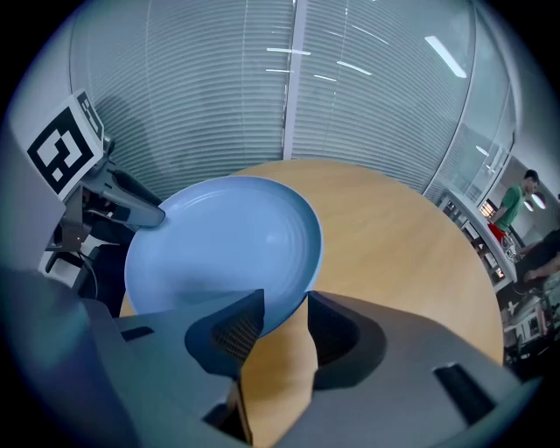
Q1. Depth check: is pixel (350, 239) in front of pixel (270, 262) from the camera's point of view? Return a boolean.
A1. False

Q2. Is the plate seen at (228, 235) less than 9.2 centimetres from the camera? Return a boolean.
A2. False

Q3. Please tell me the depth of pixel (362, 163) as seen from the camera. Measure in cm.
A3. Around 58.9 centimetres.

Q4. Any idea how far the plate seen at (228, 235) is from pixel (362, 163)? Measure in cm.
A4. Approximately 72.5 centimetres.

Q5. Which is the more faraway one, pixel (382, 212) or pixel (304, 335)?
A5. My answer is pixel (382, 212).

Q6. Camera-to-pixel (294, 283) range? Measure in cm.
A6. Around 12.8 centimetres.

